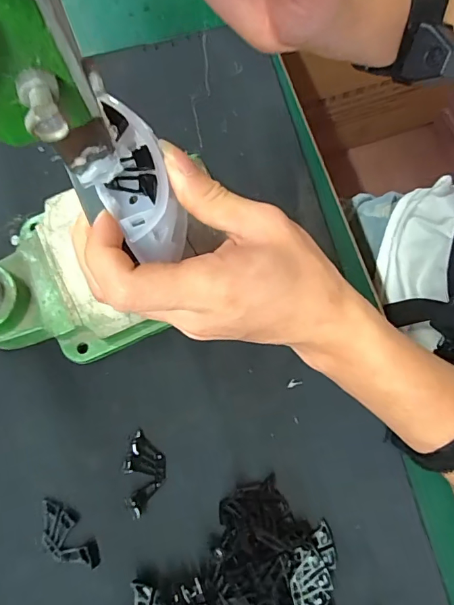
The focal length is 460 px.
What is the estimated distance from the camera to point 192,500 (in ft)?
1.01

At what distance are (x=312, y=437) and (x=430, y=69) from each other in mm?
248

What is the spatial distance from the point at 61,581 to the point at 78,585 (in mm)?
11

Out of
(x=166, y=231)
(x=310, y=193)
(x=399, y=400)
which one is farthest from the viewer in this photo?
(x=310, y=193)

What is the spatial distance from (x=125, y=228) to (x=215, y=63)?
23.9cm

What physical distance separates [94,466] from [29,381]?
2.93 inches

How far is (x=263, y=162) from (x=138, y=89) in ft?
0.40

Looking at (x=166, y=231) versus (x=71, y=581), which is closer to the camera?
(x=166, y=231)

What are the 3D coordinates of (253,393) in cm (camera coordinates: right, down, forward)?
(1.8, 6.4, 32.5)

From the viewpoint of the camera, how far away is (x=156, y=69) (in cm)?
38.6

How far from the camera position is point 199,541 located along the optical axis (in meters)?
0.30

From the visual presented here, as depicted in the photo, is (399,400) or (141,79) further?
(141,79)

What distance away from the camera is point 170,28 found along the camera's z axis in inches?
15.44

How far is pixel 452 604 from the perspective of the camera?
0.30 metres

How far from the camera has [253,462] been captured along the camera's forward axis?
0.32m

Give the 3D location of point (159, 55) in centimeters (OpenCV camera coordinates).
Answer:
(-5.6, -20.7, 38.8)

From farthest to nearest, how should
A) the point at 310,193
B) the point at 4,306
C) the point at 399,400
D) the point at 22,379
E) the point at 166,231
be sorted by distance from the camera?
the point at 310,193 > the point at 22,379 > the point at 4,306 > the point at 399,400 > the point at 166,231

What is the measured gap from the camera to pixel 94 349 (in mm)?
325

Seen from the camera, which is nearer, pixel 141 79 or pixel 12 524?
pixel 12 524

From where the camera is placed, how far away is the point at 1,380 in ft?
1.07

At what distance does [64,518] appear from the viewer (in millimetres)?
303

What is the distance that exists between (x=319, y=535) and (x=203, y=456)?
9.1 centimetres

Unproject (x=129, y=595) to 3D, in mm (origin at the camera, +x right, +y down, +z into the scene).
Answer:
(-62, 185, 293)
